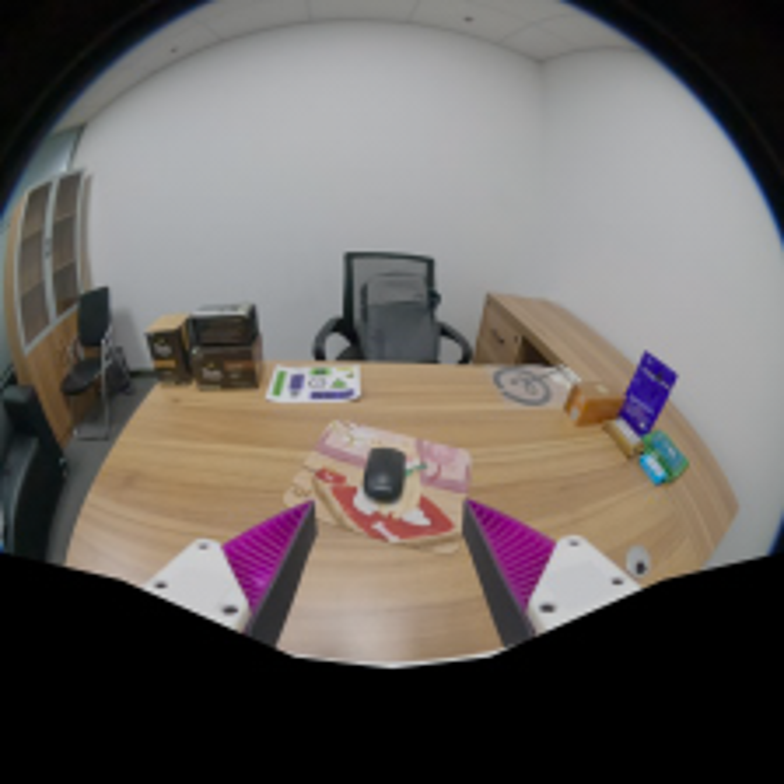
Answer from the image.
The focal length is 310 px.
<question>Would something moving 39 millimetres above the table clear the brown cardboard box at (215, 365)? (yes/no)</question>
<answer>no</answer>
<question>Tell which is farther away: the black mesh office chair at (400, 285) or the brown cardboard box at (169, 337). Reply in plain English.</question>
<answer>It's the black mesh office chair.</answer>
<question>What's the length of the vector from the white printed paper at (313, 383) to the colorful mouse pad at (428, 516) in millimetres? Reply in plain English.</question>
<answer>Approximately 382 millimetres.</answer>
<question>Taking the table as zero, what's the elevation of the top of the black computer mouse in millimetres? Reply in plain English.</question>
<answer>It reaches 31 millimetres.</answer>
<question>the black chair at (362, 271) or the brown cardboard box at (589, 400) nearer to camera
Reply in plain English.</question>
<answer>Pretty sure it's the brown cardboard box.</answer>
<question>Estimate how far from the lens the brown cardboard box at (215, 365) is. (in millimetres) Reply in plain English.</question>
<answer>The camera is 559 millimetres from the brown cardboard box at (215, 365).</answer>
